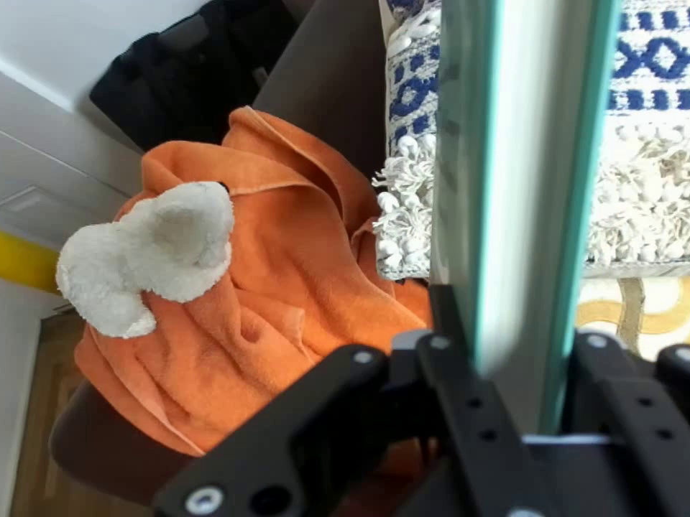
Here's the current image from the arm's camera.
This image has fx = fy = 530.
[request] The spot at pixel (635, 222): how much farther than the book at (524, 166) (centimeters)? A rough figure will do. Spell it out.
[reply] Twenty-seven centimetres
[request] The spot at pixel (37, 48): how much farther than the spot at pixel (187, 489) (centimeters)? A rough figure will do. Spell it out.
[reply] Eighty-nine centimetres
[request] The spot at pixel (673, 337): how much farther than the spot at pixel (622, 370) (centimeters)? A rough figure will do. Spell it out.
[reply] Thirty-six centimetres
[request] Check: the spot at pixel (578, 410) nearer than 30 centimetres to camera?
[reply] Yes
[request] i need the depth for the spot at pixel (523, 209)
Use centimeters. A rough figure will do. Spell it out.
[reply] Eleven centimetres
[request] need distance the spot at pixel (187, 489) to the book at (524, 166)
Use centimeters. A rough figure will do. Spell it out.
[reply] Eight centimetres
